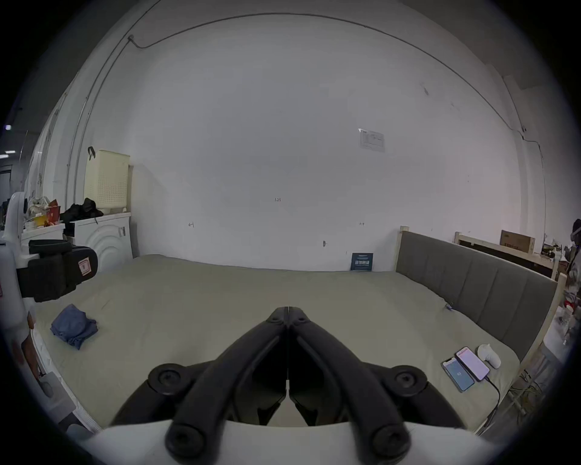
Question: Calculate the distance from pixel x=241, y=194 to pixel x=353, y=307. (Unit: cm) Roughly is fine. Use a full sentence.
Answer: The direct distance between pixel x=241, y=194 and pixel x=353, y=307 works out to 95 centimeters.

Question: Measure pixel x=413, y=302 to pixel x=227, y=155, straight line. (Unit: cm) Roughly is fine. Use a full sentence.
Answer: Measured in 3D, the distance from pixel x=413, y=302 to pixel x=227, y=155 is 142 centimeters.

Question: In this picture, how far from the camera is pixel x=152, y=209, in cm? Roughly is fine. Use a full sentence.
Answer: The depth of pixel x=152, y=209 is 110 centimeters.

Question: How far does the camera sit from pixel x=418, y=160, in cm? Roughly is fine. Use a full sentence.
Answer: The z-distance from the camera to pixel x=418, y=160 is 110 centimeters.

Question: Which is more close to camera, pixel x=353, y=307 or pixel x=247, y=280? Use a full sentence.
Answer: Between pixel x=353, y=307 and pixel x=247, y=280, the one more in the foreground is pixel x=353, y=307.

